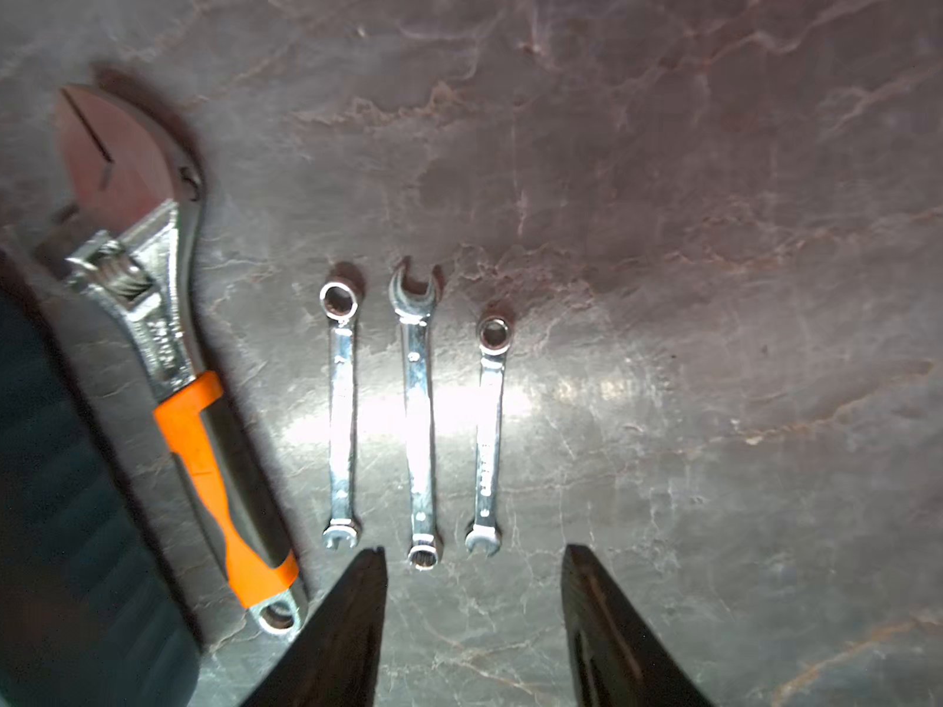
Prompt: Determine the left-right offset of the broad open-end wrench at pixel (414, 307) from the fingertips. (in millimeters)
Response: left 19 millimeters

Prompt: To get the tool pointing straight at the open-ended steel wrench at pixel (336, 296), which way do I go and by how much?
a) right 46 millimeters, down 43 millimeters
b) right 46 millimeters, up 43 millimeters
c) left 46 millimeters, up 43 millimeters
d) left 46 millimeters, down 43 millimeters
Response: c

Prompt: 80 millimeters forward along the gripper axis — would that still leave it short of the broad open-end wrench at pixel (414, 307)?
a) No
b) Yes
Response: a

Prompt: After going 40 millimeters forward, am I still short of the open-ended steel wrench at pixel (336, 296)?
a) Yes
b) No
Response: a

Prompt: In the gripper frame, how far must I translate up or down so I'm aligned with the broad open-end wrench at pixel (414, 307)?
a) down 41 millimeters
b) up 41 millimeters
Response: b

